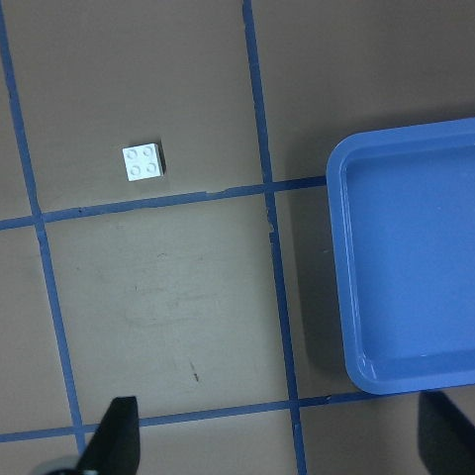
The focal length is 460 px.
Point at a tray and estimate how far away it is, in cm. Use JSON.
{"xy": [441, 207], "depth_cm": 47.1}
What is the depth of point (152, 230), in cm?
47.7
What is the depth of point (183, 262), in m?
0.48
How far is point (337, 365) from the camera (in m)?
0.50
